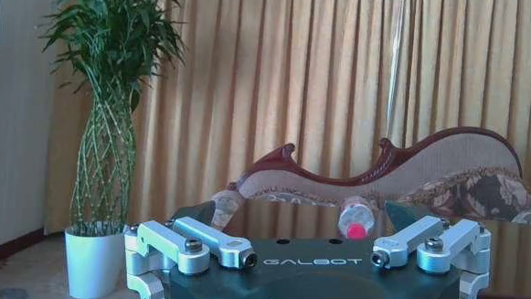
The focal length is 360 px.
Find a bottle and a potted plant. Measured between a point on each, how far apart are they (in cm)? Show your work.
Bottle: pixel (357, 218), depth ≈ 67.1 cm
Potted plant: pixel (115, 30), depth ≈ 188.5 cm
Gap in the image plane ≈ 122.2 cm
Depth gap = 188.5 - 67.1 = 121.4 cm
Straight-line distance = sqrt(gap in the image plane^2 + depth gap^2) = sqrt(122.2^2 + 121.4^2) = 172.3 cm
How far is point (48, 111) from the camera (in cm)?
263.0
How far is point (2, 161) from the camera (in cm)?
226.6
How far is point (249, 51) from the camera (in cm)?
268.0
